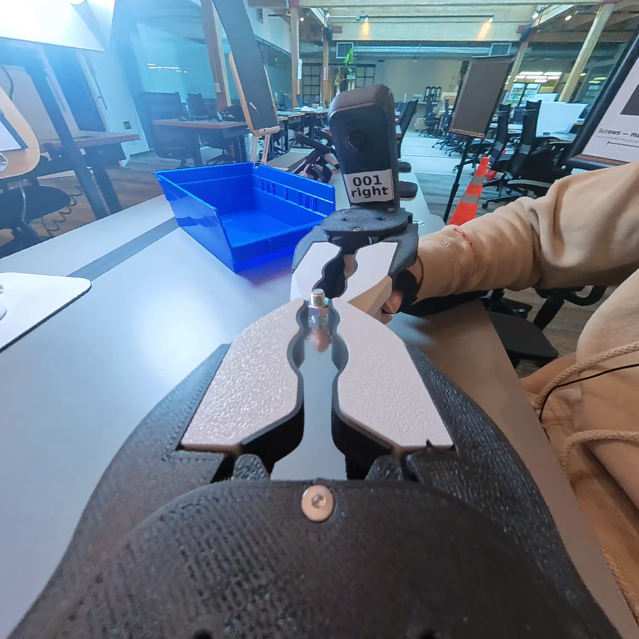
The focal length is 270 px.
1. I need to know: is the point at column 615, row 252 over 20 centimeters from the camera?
yes
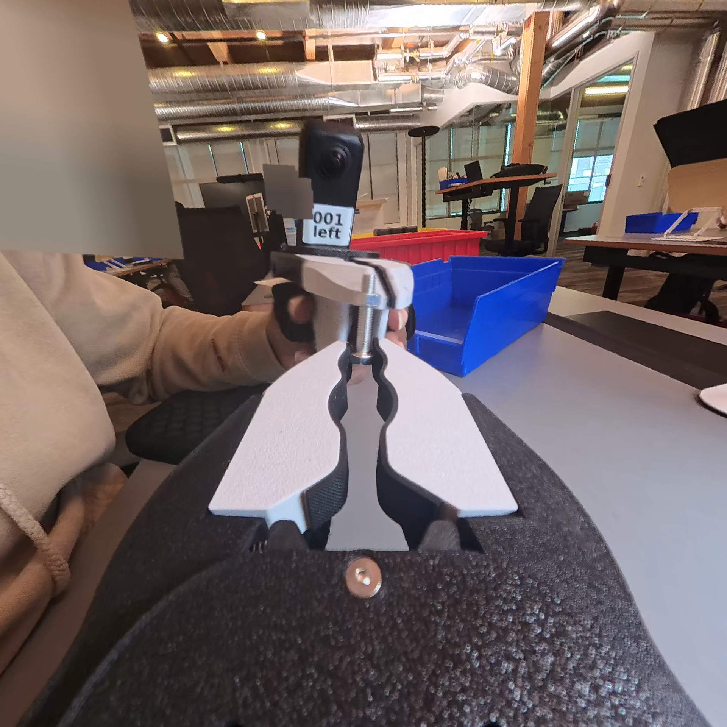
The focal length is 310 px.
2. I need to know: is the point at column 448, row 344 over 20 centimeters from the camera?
yes
